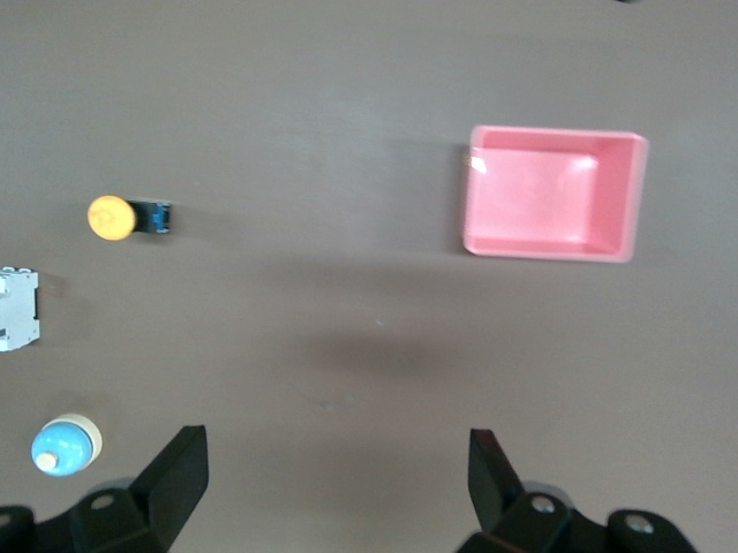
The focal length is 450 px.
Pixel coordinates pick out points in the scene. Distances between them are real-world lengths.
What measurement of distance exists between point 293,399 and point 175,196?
24.9 cm

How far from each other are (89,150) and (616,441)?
64.8 cm

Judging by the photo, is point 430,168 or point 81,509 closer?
point 81,509

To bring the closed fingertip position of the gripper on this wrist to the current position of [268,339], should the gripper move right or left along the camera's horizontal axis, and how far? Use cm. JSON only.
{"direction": "left", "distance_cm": 10.1}

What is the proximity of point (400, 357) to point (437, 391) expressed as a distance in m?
0.056

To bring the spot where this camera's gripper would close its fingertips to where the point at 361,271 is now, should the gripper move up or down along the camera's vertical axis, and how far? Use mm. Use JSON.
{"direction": "up", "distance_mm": 67}

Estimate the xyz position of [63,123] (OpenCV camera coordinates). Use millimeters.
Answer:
(-312, -157, 447)

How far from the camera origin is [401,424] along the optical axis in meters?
0.497

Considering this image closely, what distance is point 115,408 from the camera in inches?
19.49

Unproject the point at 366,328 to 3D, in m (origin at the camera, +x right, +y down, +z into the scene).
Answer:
(-0.006, 0.054, 0.479)

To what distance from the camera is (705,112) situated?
443 millimetres

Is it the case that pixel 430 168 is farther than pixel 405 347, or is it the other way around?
pixel 405 347

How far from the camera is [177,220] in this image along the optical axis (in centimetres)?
46.2

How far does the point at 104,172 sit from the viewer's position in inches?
17.91

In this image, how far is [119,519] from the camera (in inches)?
3.96

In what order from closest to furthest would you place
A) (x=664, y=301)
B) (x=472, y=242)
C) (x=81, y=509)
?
(x=81, y=509) < (x=472, y=242) < (x=664, y=301)

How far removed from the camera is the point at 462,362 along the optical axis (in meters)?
0.485

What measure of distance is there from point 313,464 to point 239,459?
0.084m

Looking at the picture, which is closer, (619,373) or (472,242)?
(472,242)

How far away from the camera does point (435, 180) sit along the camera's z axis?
455mm

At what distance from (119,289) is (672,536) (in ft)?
1.665

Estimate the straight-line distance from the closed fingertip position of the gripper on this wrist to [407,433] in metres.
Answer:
0.357

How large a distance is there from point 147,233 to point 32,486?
0.331m

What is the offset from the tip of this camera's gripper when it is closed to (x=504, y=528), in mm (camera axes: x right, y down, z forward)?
(40, -5, -67)

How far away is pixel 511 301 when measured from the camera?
47.5cm

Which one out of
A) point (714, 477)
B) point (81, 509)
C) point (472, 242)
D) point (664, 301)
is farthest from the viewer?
point (714, 477)

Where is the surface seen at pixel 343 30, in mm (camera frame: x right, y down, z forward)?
(-28, -242, 433)
